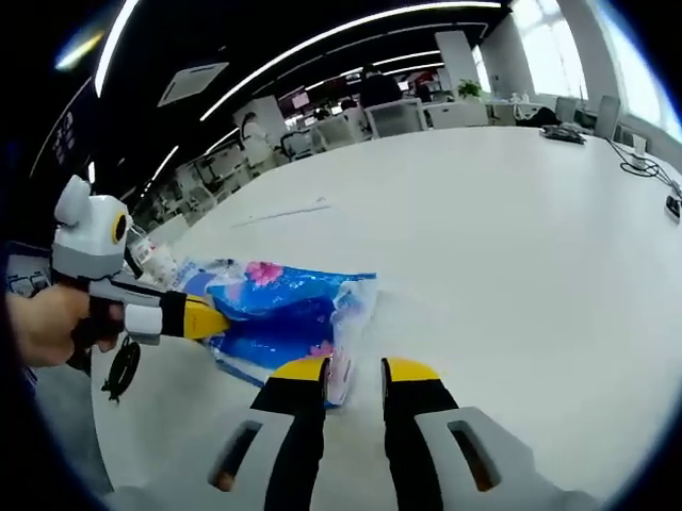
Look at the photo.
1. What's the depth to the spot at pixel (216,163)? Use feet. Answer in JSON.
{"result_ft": 14.4}
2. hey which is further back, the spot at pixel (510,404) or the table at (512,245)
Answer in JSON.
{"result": "table at (512,245)"}
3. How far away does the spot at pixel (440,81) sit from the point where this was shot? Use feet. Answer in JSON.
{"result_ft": 12.6}
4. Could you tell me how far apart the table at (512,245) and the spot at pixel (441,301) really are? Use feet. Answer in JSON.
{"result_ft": 0.3}
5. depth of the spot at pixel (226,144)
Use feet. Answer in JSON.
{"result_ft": 14.2}
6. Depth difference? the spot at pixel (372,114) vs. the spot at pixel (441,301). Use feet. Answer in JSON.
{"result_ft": 4.4}
